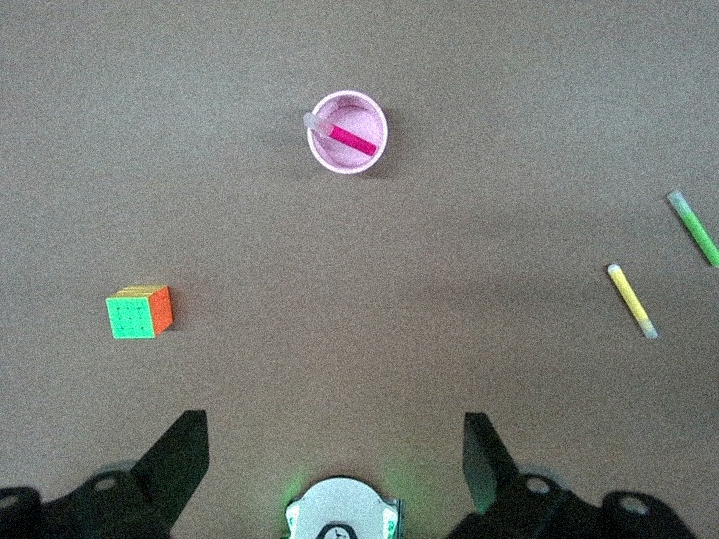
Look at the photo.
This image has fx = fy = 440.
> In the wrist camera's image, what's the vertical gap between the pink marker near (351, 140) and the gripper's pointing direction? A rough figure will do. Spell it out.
up: nineteen centimetres
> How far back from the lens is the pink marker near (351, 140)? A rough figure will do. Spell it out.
fifty-three centimetres
